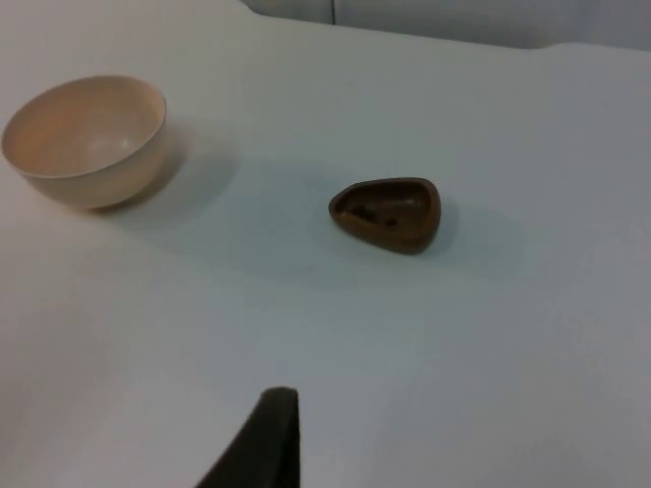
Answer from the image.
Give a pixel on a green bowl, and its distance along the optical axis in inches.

Not found.

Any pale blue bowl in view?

No.

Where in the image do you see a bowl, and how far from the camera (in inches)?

column 85, row 139, 24 inches

